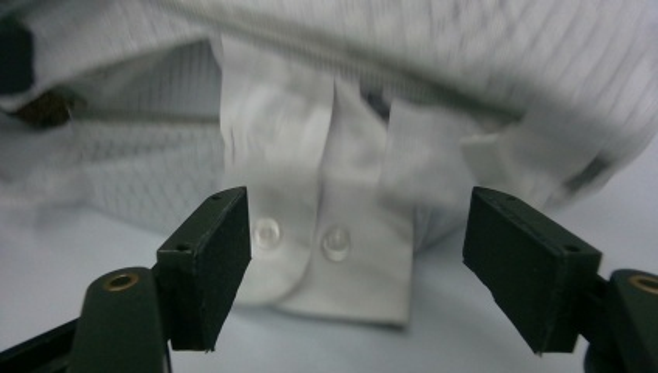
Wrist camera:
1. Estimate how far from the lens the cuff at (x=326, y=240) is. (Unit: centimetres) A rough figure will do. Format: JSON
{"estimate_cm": 11}
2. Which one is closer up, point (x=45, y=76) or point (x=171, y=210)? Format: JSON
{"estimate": "point (x=45, y=76)"}
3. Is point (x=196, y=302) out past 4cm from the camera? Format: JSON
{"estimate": true}
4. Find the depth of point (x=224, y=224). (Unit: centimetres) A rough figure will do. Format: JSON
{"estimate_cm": 8}
